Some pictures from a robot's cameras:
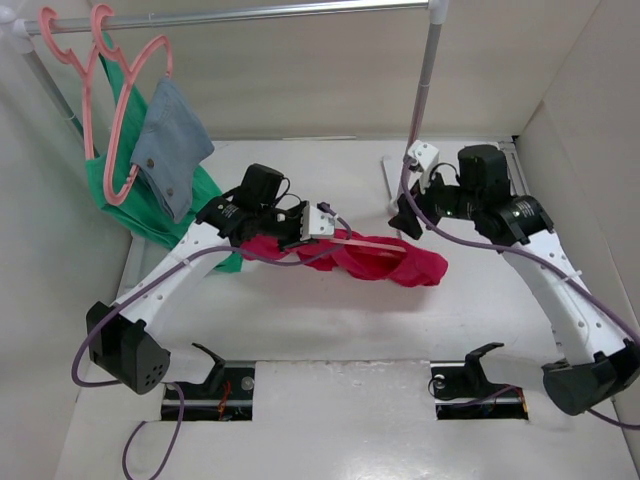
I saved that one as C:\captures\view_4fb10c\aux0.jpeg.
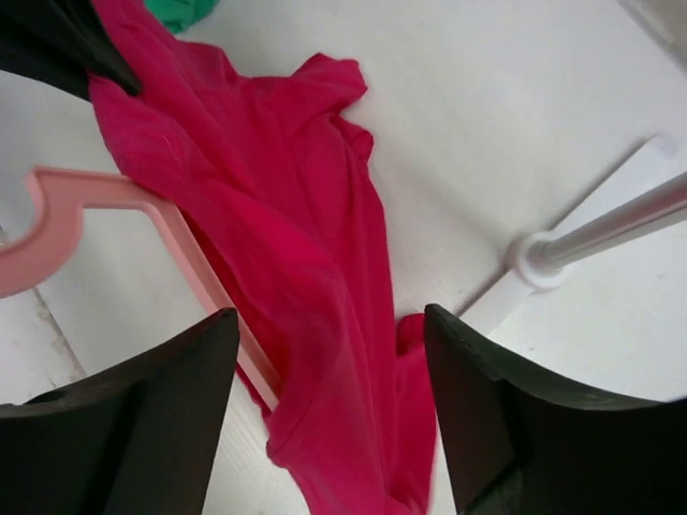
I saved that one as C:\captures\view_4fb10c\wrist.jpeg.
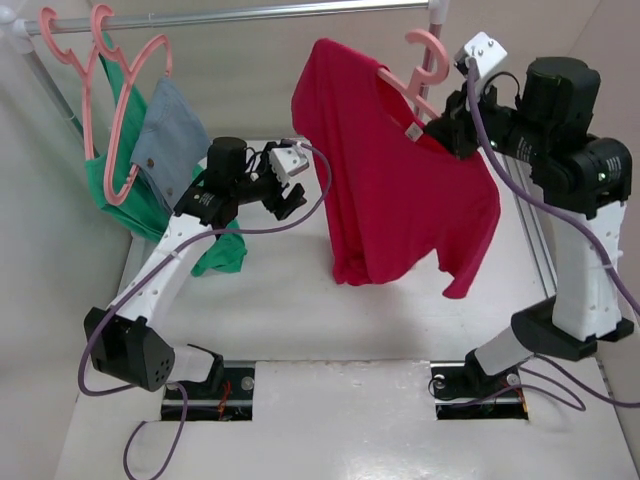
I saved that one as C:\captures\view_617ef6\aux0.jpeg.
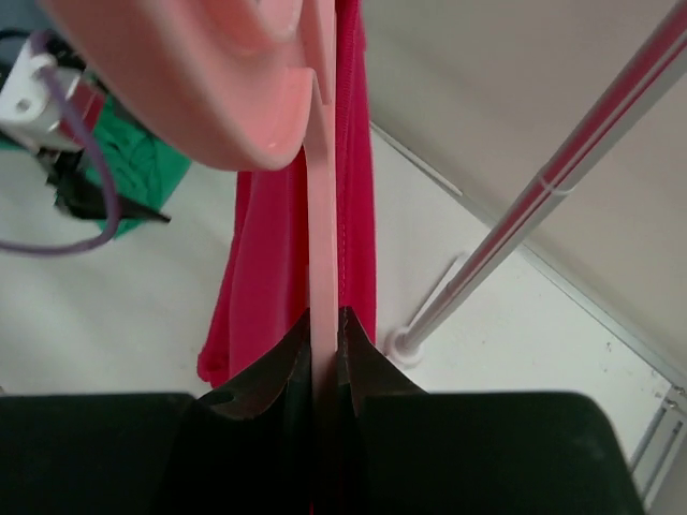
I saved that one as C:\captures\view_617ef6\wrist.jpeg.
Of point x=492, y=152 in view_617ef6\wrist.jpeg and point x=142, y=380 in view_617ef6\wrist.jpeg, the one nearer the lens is point x=142, y=380 in view_617ef6\wrist.jpeg.
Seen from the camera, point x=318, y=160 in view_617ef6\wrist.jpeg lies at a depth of 5 in.
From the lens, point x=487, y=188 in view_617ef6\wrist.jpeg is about 29 in away.
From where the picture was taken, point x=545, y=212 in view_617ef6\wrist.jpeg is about 10 in away.
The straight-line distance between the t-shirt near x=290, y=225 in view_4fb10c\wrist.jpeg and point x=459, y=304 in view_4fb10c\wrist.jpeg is 9 in.
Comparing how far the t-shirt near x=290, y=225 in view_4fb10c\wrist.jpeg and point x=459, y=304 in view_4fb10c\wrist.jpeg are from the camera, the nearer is the t-shirt near x=290, y=225 in view_4fb10c\wrist.jpeg.
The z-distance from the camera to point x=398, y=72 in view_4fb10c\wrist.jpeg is 18 in.
